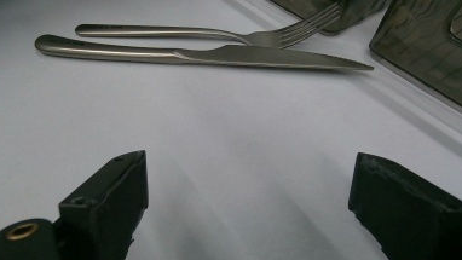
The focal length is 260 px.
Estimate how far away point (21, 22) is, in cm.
21.4
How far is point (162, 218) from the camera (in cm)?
11.7
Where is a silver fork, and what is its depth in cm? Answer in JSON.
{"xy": [279, 39], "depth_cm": 18.6}
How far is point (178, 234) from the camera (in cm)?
11.3
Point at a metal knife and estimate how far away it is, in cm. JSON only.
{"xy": [238, 56], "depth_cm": 17.4}
